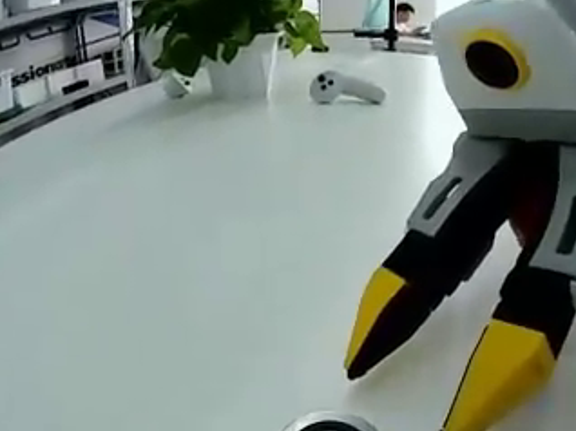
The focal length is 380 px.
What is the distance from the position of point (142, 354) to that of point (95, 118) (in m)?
0.812

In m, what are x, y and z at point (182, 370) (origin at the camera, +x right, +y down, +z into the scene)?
(-0.055, 0.074, 0.175)

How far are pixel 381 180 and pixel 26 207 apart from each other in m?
0.421

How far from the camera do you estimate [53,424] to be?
0.147 meters

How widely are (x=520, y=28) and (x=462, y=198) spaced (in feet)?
0.261

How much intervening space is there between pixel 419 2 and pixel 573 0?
518.8 centimetres

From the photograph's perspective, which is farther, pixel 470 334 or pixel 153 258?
pixel 153 258

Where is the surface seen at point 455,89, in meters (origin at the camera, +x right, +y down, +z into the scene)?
(0.070, -0.057, 0.149)

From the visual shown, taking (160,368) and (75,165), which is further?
(75,165)

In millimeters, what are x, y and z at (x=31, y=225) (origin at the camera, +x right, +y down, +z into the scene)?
(-283, -1, 354)

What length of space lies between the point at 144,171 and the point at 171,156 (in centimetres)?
4.4

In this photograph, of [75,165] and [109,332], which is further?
[75,165]

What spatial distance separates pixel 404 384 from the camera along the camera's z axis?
0.505ft

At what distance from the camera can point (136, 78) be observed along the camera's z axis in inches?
85.53

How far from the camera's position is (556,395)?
0.133m

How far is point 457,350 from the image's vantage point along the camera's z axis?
167 mm

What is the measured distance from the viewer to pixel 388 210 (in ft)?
0.973

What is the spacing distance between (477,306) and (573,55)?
0.480 feet

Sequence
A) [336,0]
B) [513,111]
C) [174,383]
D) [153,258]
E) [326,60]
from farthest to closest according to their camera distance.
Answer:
[336,0] > [326,60] > [153,258] > [174,383] > [513,111]

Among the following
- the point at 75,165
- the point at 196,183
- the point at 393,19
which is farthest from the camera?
the point at 393,19

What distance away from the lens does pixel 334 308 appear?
8.02 inches

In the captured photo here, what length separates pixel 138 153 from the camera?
1.658 feet

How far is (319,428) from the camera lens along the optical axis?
0.397 ft
